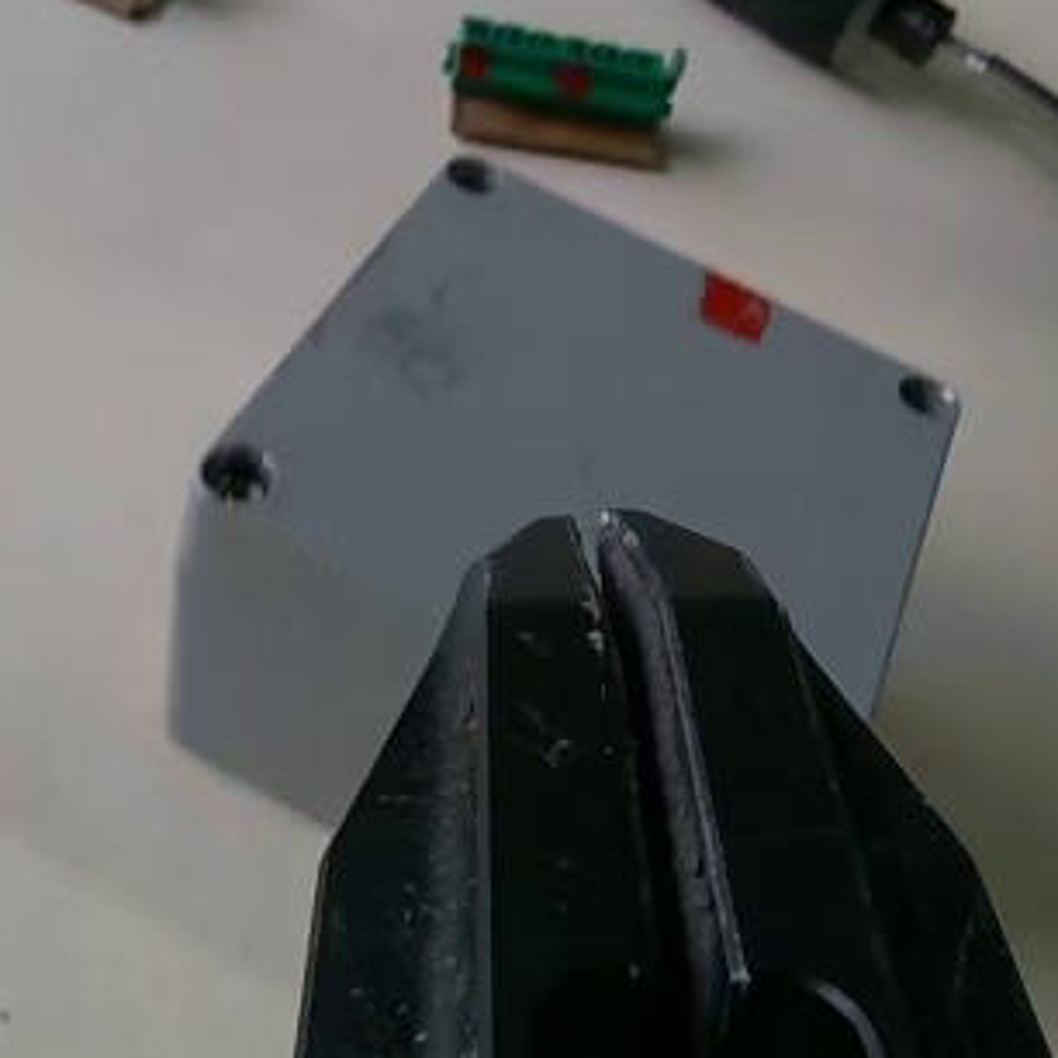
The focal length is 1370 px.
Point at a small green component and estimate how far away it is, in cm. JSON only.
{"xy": [506, 63], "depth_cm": 27.8}
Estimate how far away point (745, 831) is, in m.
0.06
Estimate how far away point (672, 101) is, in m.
0.31
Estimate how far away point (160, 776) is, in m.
0.18
